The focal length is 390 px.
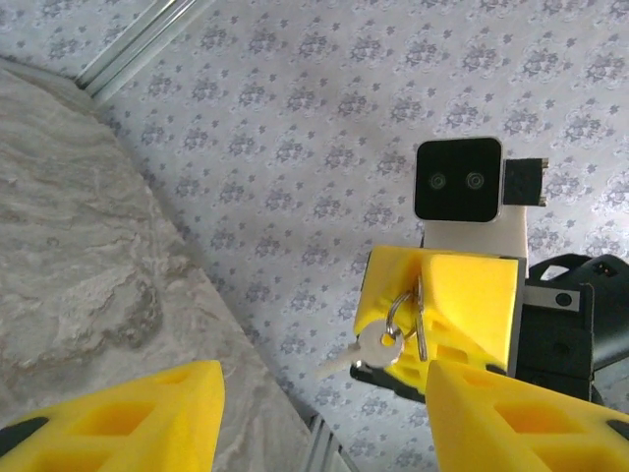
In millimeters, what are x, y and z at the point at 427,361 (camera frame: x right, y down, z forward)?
(36, 42, 128)

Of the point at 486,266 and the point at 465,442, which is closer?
the point at 465,442

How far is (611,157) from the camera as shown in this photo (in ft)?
1.862

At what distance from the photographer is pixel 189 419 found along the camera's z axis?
7.1cm

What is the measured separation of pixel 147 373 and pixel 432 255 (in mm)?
429

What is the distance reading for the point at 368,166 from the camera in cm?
64.2

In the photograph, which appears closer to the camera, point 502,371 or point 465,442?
point 465,442

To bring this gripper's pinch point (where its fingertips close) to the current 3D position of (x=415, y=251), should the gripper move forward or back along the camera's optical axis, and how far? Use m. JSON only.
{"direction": "forward", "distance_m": 0.024}

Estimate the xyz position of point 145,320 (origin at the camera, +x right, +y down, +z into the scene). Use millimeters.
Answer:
(-218, 105, 483)

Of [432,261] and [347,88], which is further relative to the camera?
[347,88]

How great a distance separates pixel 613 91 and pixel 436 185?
548mm

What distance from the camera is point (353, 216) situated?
2.159 feet

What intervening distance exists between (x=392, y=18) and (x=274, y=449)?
0.677m

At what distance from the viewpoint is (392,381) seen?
6.04 inches

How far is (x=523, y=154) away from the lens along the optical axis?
591 mm

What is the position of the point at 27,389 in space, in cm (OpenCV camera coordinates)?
(-24.9, 13.0, 32.5)

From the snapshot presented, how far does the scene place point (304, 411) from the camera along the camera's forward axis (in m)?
0.725

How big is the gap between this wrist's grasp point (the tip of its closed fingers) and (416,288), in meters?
0.038

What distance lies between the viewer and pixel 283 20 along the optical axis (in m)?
0.634

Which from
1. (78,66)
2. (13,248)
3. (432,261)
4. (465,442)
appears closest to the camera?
(465,442)

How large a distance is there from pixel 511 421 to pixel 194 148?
70.5cm

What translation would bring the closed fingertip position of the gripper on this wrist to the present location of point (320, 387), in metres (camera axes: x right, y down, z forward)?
(0.002, 0.245, 0.620)

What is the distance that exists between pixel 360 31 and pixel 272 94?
0.570 feet

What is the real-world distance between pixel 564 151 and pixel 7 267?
28.49 inches

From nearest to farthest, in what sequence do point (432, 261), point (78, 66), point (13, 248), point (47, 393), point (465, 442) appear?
1. point (465, 442)
2. point (432, 261)
3. point (47, 393)
4. point (13, 248)
5. point (78, 66)

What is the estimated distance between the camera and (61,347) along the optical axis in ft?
1.213

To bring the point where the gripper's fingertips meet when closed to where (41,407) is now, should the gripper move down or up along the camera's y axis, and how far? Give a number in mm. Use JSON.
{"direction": "down", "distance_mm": 112}
